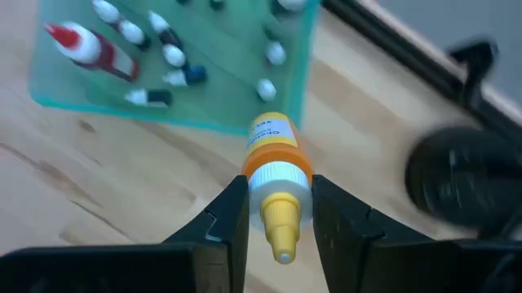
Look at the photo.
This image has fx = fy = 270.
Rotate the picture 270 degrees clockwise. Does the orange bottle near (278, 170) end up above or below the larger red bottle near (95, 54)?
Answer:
above
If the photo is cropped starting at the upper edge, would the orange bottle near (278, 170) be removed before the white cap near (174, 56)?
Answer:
no
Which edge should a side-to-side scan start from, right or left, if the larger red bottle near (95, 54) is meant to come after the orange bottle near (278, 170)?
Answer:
right
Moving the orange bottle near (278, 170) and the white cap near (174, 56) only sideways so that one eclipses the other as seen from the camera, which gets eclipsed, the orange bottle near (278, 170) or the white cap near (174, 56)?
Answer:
the white cap
